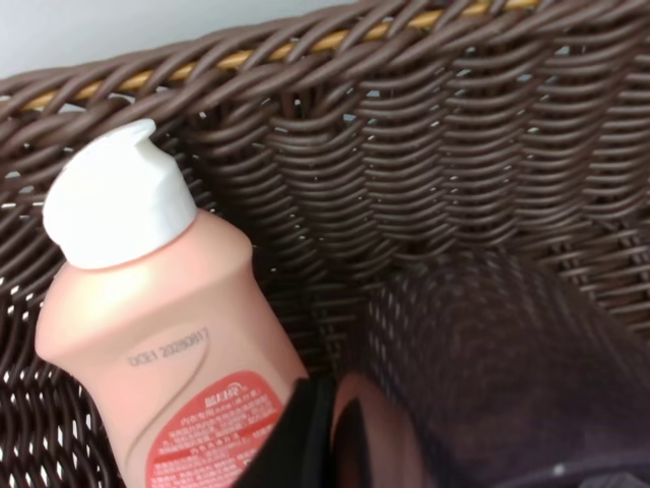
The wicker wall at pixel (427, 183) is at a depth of 0.169 m.
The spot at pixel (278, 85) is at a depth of 0.127 m.
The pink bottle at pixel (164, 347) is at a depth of 0.129 m.
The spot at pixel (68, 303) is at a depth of 0.126 m.
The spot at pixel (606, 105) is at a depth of 0.155 m.
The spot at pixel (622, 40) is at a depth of 0.137 m.
